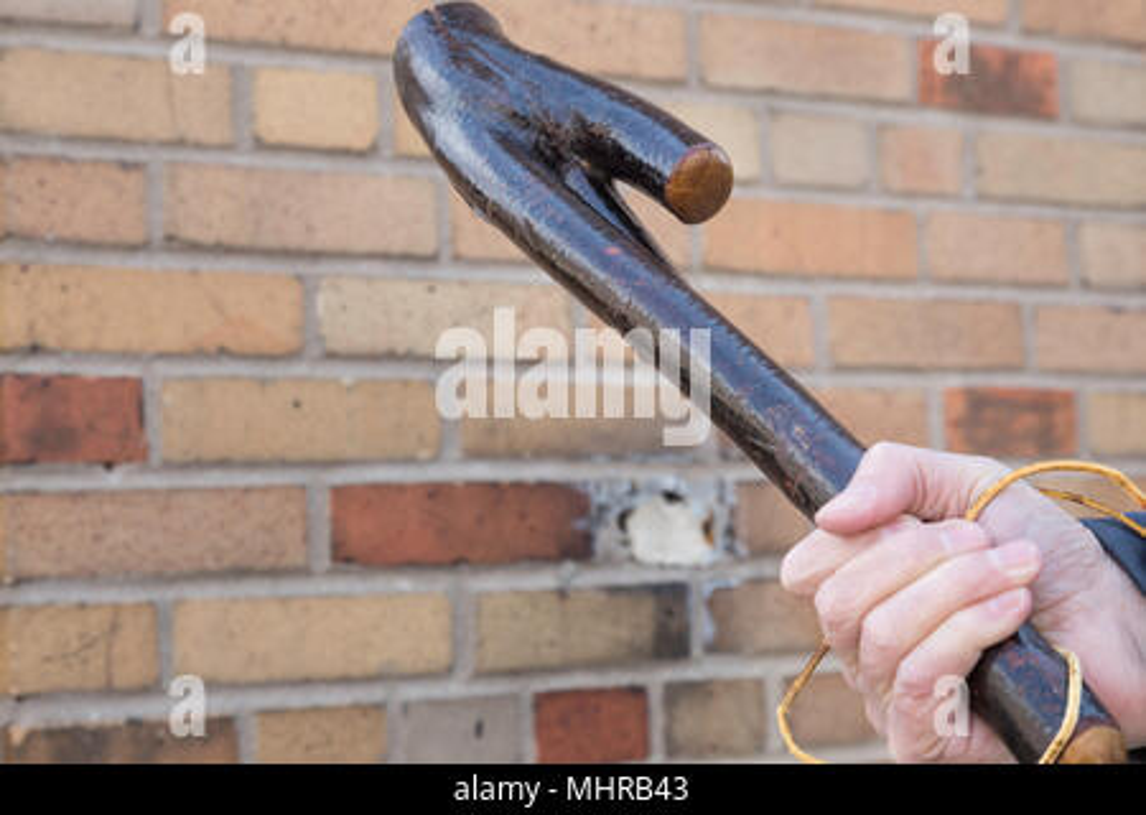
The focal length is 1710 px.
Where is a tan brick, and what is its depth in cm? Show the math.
Position in the image: (311, 637)
Endpoints: (176, 640), (449, 632)
Apparent size = √((449 − 176)² + (640 − 632)²) = 273 px
Actual size ≈ 20.8 cm
Depth = focal length × actual size / apparent size = 1710 × 20.8 / 273 = 130.3 cm
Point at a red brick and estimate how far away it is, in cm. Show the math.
Position in the image: (457, 523)
Endpoints: (332, 525), (581, 523)
Apparent size = √((581 − 332)² + (525 − 523)²) = 249 px
Actual size ≈ 19.6 cm
Depth = focal length × actual size / apparent size = 1710 × 19.6 / 249 = 134.6 cm
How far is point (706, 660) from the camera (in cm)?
139.5
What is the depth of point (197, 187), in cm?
131.1
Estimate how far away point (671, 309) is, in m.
0.95
